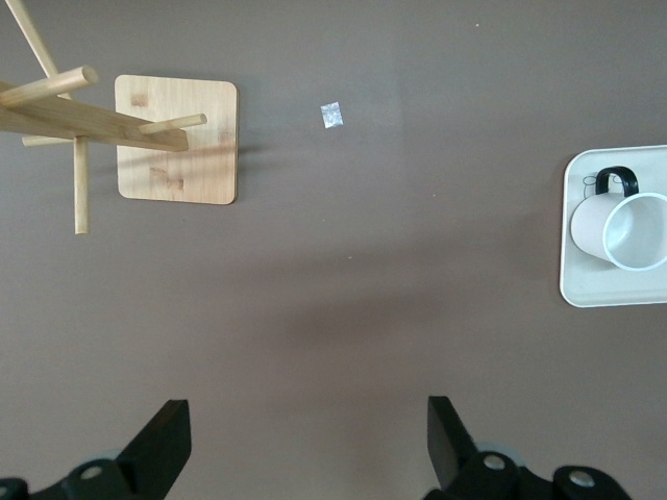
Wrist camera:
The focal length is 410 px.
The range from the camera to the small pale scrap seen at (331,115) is 53 centimetres.
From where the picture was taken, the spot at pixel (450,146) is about 54 centimetres away.
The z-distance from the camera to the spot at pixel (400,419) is 61 centimetres.
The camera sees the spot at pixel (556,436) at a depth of 61 centimetres.
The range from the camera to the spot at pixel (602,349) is 59 centimetres.
